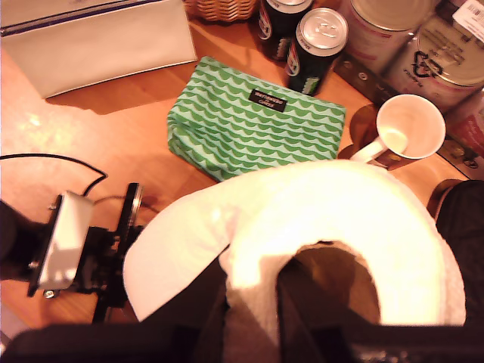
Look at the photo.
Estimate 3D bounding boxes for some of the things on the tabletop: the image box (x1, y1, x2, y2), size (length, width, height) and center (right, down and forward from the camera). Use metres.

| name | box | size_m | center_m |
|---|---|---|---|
| white mug | [351, 95, 445, 169] | [0.098, 0.080, 0.080] | [0.197, -0.049, 0.445] |
| green patterned pouch | [167, 57, 346, 181] | [0.215, 0.156, 0.050] | [0.016, -0.066, 0.457] |

